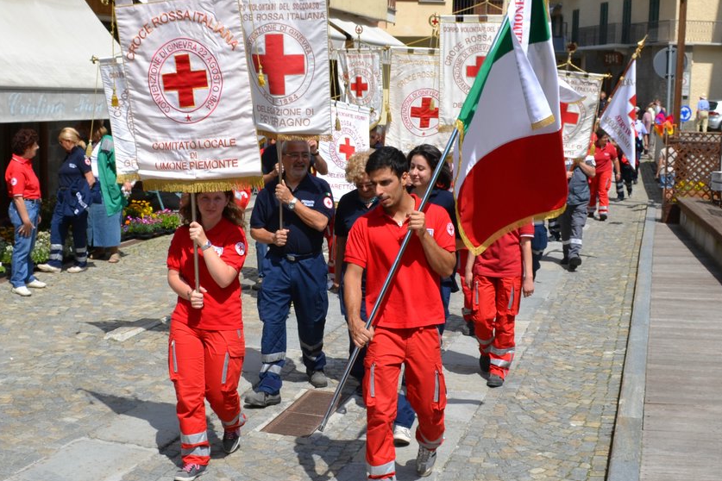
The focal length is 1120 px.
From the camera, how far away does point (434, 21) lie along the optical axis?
12.5 metres

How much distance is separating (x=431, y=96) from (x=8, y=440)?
7.00 meters

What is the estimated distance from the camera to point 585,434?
7.76 metres

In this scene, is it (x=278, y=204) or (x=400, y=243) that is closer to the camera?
(x=400, y=243)

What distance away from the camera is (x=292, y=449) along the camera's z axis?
24.0 feet

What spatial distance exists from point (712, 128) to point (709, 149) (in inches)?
1055

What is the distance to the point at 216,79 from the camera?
6787 millimetres

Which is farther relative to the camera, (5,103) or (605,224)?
(605,224)

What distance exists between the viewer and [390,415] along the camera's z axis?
612cm

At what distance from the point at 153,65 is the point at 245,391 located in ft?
9.17

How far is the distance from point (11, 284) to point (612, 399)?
691 cm

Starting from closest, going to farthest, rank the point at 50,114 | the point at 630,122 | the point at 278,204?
the point at 278,204 < the point at 50,114 < the point at 630,122

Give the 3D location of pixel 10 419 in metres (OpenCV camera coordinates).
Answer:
(-2.42, 1.23, 7.70)

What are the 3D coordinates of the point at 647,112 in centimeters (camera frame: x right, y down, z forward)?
(960, -430, 3793)

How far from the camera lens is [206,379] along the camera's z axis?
669cm

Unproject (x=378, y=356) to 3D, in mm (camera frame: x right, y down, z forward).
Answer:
(93, 634, 6165)

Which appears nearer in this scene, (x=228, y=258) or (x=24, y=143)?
(x=228, y=258)

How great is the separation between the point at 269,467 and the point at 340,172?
4.64 meters

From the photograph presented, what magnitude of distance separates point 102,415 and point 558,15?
6301 cm

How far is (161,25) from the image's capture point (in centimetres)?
679

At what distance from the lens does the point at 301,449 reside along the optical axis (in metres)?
7.30

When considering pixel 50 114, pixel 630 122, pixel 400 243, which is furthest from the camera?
pixel 630 122

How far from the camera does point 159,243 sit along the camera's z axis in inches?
648
